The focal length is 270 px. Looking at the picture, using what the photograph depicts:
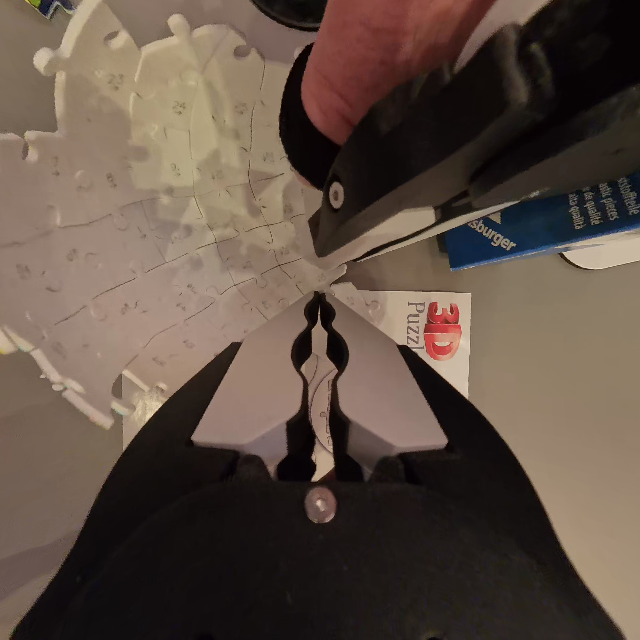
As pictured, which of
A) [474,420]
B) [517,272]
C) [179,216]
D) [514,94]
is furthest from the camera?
[517,272]

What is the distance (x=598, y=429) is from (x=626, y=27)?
24.1 centimetres

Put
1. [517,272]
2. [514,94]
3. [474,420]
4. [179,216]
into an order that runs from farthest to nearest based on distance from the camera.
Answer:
[517,272] > [179,216] > [474,420] > [514,94]

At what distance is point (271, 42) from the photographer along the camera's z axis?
154mm

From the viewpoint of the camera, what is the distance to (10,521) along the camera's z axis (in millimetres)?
149

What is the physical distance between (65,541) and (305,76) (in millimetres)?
248

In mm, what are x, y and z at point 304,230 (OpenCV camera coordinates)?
(-9, -51, 153)

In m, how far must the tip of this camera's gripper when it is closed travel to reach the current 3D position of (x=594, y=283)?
0.184

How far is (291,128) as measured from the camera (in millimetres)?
73

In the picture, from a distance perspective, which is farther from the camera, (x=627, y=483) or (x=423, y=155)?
(x=627, y=483)

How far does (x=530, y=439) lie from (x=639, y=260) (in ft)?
0.453

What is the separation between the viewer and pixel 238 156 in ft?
0.409

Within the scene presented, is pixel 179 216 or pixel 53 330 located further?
pixel 179 216

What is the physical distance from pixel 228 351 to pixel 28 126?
6.93 inches

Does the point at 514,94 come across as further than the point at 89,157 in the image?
No

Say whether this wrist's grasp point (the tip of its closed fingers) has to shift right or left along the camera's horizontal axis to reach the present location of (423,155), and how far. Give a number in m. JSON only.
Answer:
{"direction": "right", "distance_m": 0.016}

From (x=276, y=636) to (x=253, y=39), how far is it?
9.27 inches

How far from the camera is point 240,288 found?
14.8cm

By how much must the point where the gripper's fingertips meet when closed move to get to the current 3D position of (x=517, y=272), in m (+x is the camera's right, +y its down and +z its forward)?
(0.127, -0.016, 0.021)

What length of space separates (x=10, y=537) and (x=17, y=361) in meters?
0.099

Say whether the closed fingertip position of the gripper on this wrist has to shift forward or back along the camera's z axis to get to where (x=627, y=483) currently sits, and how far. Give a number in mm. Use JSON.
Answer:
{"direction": "forward", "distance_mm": 34}

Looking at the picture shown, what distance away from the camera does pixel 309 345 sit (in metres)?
0.108

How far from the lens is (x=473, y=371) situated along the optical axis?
173 mm

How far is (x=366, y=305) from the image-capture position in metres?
0.164

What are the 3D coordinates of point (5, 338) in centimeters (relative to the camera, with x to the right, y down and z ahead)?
(-8.6, 0.5, 7.3)

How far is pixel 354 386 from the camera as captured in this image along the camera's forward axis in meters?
0.079

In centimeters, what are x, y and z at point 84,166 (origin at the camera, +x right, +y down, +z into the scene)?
(-7.6, -4.9, 8.6)
